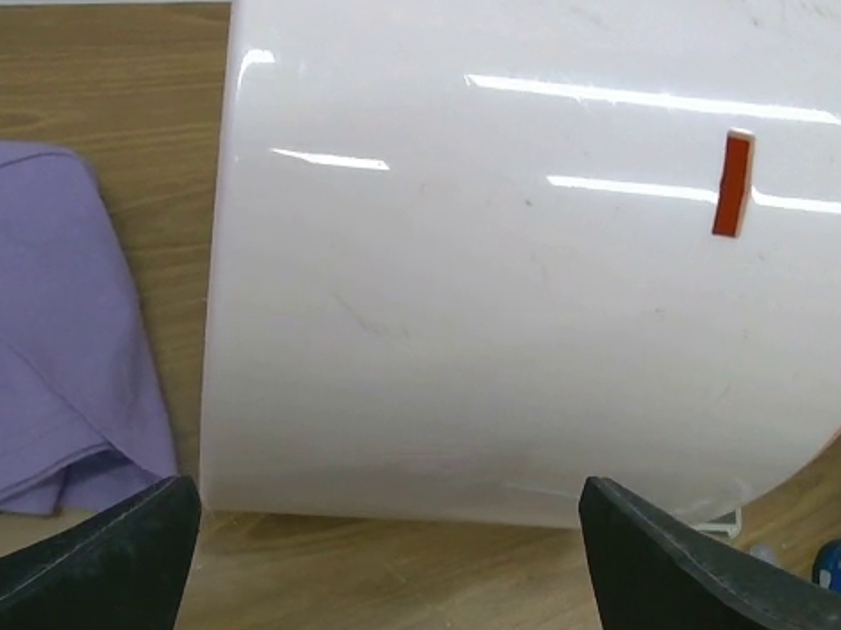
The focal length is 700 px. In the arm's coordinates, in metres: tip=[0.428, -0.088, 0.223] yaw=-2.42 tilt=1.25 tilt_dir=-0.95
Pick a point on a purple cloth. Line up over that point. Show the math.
Purple cloth: pixel (2, 384)
Spot straight below the gripper: (276, 589)
Error right in the image ≈ -0.123 m
Error up in the image ≈ 0.074 m
Image right, in the arm's axes = (cos(yaw), sin(yaw)) = (cos(-2.42), sin(-2.42)) = (-0.751, -0.661)
Image up, in the arm's axes = (-sin(yaw), cos(yaw)) = (0.661, -0.751)
Move = error right × image right + error up × image up = -0.123 × (-0.751, -0.661) + 0.074 × (0.661, -0.751) = (0.141, 0.026) m
Target = tip + move = (0.428, -0.088) + (0.141, 0.026) = (0.569, -0.062) m
Distance to move = √(0.141² + 0.026²) = 0.143 m
Already lined up (within 0.02 m)? 0.143 ≥ 0.02, so no
